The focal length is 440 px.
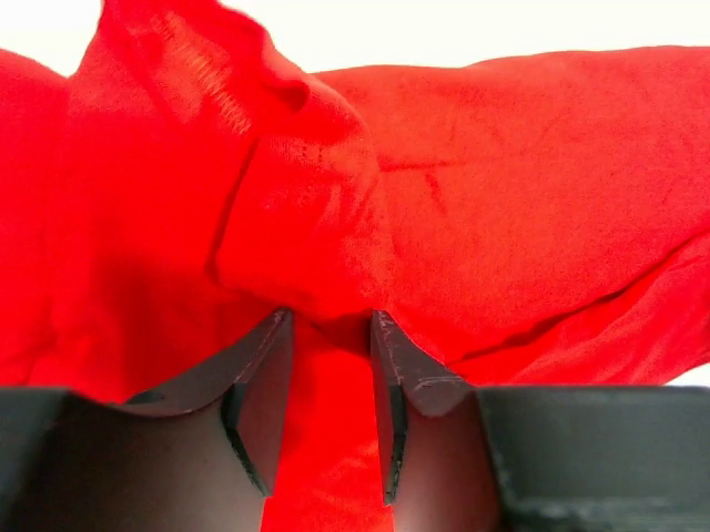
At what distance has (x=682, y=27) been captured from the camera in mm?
239

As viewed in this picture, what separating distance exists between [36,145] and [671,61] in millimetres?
301

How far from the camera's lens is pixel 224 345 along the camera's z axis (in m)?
0.165

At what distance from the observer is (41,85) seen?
0.432ft

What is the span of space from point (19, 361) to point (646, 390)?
0.577 feet

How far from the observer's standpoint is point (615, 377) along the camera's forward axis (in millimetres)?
261

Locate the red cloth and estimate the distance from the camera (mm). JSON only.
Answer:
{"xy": [533, 178], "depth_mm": 212}

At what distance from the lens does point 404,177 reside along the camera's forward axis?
7.28 inches

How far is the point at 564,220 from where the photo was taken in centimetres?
22.5

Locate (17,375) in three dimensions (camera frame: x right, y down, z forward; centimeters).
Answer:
(-11.2, 3.6, 14.7)

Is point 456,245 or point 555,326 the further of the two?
point 555,326

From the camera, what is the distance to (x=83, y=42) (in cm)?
13.5

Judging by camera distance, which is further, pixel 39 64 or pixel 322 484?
pixel 322 484

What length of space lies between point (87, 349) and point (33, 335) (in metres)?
0.017

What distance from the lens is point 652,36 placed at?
9.11 inches

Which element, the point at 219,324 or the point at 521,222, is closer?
the point at 219,324

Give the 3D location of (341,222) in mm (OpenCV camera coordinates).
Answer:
(-2, -17, 155)

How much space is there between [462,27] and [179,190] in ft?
0.451
